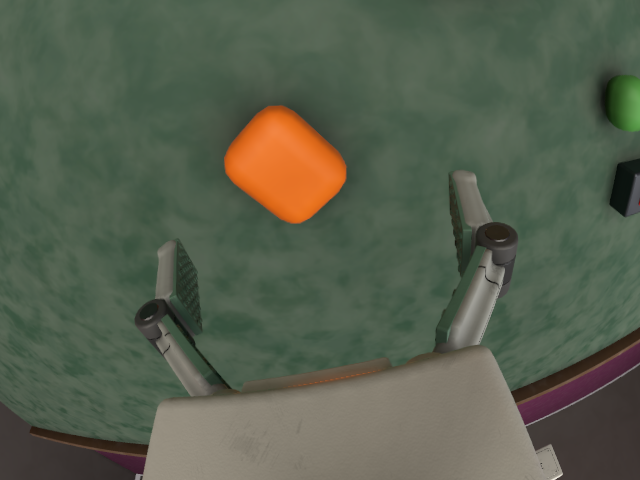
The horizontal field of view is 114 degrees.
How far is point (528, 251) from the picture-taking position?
1.046 ft

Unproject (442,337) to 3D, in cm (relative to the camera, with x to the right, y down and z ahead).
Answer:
(3.3, 2.6, 8.0)

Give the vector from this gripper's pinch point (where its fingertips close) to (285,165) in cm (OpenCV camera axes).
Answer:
(-1.9, -4.0, 4.5)

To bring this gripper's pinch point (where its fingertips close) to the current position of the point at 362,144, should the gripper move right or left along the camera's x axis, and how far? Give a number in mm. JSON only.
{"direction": "right", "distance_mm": 36}

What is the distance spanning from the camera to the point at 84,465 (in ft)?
8.395

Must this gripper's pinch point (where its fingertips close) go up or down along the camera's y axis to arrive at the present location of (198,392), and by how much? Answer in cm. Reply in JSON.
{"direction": "down", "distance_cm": 5.4}

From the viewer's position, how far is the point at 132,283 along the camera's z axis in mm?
309

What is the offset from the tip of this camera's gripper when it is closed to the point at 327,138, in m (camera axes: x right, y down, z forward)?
(0.009, -0.070, 0.081)

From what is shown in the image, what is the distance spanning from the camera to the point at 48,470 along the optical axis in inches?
79.20

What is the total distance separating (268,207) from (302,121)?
65mm

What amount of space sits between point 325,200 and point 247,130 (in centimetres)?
7.3

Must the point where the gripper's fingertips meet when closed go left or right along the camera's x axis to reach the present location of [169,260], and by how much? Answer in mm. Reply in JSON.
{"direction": "left", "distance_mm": 67}

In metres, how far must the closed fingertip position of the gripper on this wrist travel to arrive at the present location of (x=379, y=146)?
0.120

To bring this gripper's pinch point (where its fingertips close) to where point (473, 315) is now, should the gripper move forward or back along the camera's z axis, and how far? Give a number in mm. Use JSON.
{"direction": "back", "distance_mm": 73}

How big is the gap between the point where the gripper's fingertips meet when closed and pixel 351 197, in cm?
11.9

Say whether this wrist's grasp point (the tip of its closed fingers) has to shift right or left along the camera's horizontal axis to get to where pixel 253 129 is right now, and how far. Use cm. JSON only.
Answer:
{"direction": "left", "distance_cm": 4.0}

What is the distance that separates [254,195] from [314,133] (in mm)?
59

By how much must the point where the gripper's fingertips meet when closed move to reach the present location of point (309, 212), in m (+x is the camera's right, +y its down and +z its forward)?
(-0.005, -0.012, 0.069)

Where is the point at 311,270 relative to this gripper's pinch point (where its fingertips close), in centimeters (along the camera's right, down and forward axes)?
(-0.5, 3.8, 15.3)

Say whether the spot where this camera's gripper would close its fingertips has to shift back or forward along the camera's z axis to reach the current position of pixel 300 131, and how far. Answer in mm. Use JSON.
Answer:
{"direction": "forward", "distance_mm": 40}
